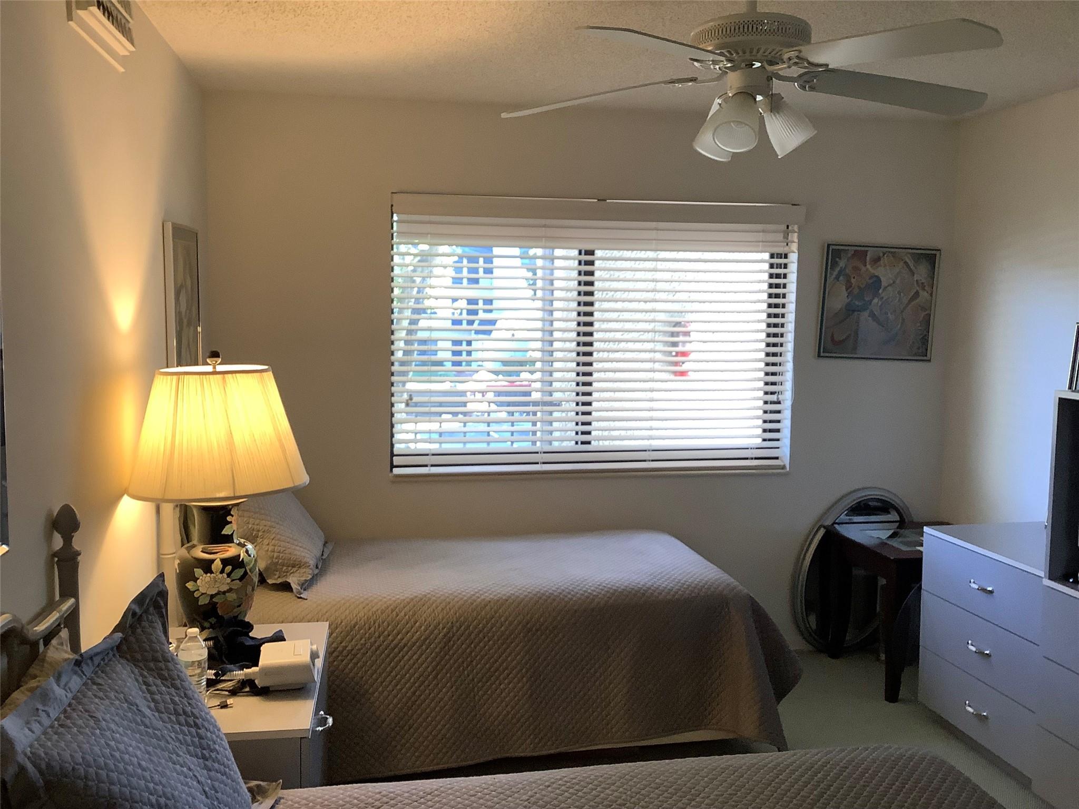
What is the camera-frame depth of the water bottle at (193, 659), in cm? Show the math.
Edges: (191, 627), (204, 700)
Actual span across the line of sight ≈ 16.5 cm
Span in pixels = sqrt((204 - 191)^2 + (700 - 627)^2) = 74 px
Focal length ≈ 970 px
Depth = focal length * actual span / span in pixels = 970 * 16.5 / 74 = 216.3 cm
